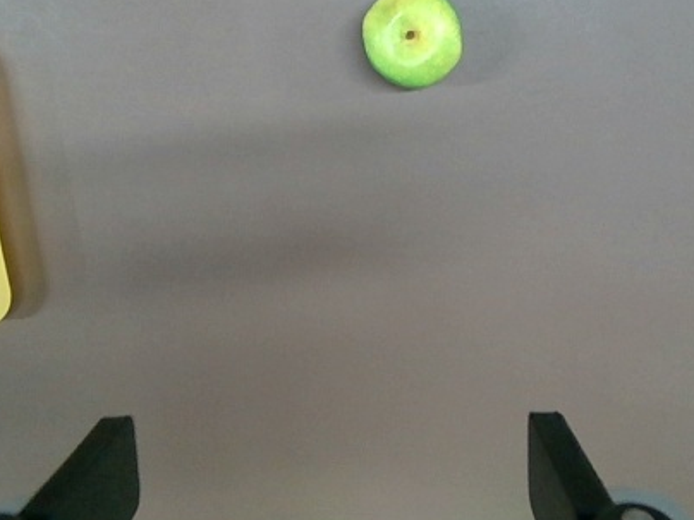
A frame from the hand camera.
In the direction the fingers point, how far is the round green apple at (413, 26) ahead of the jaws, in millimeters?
349 millimeters
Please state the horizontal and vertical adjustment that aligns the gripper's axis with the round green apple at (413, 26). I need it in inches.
right 1.6 inches and up 5.4 inches
